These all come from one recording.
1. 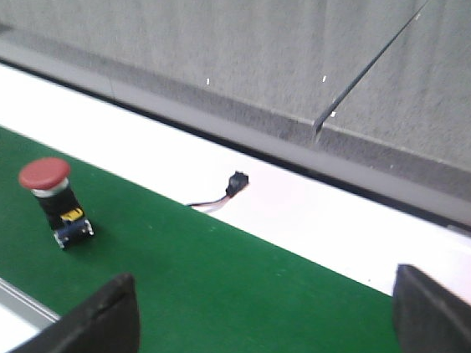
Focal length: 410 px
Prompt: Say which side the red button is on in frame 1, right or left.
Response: left

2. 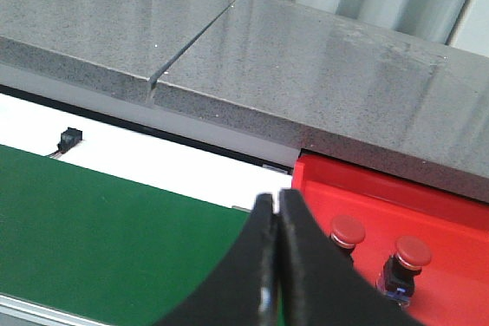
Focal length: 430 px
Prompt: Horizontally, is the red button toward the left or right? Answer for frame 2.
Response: right

